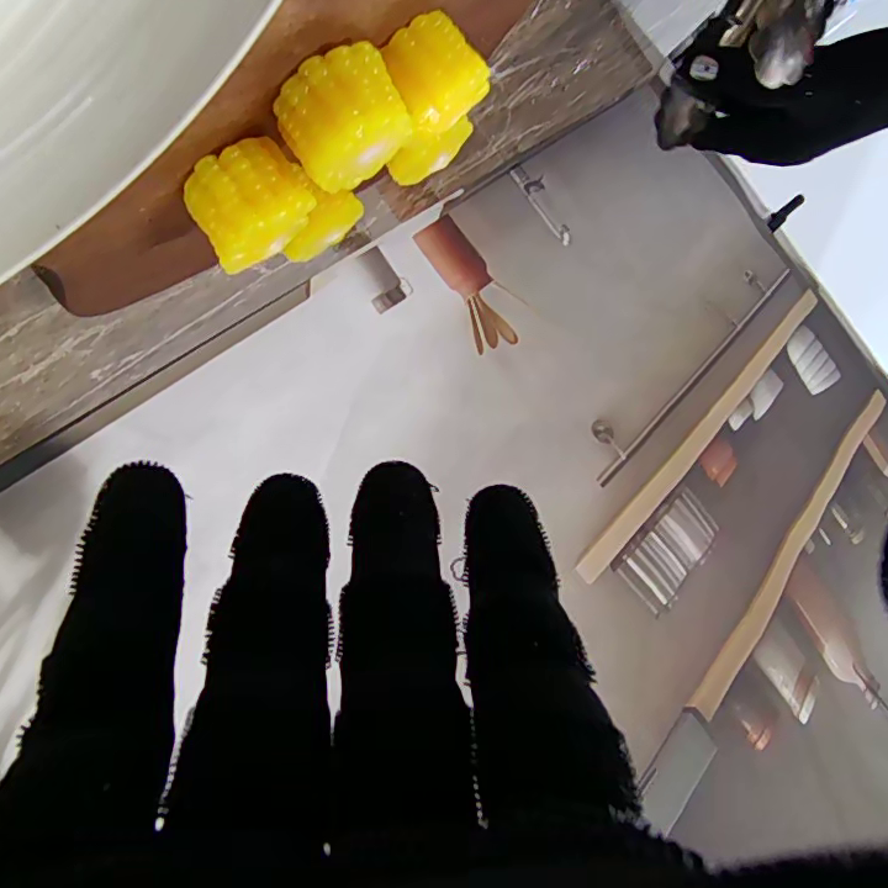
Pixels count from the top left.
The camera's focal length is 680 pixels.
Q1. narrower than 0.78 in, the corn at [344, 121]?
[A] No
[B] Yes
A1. [A]

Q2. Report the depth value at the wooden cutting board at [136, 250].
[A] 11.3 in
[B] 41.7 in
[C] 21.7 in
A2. [A]

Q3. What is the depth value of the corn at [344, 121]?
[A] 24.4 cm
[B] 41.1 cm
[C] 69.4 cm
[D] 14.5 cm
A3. [A]

